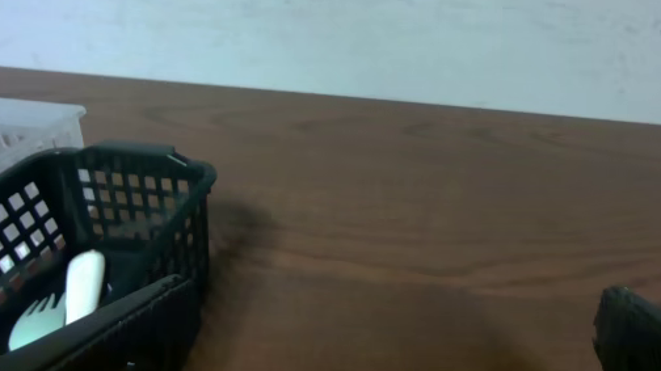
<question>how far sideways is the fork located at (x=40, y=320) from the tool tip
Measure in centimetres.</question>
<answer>Left by 22 centimetres</answer>
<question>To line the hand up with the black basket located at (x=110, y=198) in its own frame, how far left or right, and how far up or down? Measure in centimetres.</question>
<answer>Left by 21 centimetres / down by 8 centimetres</answer>
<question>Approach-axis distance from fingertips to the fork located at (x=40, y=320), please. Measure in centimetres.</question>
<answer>~12 centimetres</answer>
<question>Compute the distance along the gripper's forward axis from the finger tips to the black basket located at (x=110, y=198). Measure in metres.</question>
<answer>~0.19 metres</answer>
